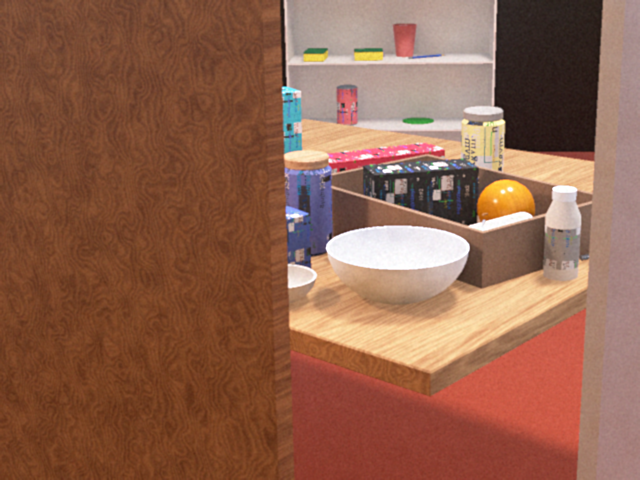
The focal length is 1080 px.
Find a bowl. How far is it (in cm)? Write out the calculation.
Position in the image: (397, 254)
Edge pixels: (332, 265), (463, 265)
Size in the image = 463 - 332 = 131 px
True size ~ 16.0 cm
Depth = focal length * true size / size in the image = 1080 * 16.0 / 131 = 131.9 cm
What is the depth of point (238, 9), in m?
0.869
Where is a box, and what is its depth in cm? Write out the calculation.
Position in the image: (427, 187)
Edge pixels: (363, 192), (477, 192)
Size in the image = 477 - 363 = 114 px
True size ~ 17.1 cm
Depth = focal length * true size / size in the image = 1080 * 17.1 / 114 = 162.0 cm
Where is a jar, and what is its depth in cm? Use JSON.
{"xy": [311, 193], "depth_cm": 150.1}
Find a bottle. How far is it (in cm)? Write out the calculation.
Position in the image: (562, 236)
Edge pixels: (560, 280), (564, 186)
Size in the image = sqrt((564 - 560)**2 + (280 - 186)**2) = 94 px
True size ~ 12.3 cm
Depth = focal length * true size / size in the image = 1080 * 12.3 / 94 = 141.3 cm
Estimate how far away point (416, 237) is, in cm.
144.0
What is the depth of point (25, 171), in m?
1.131
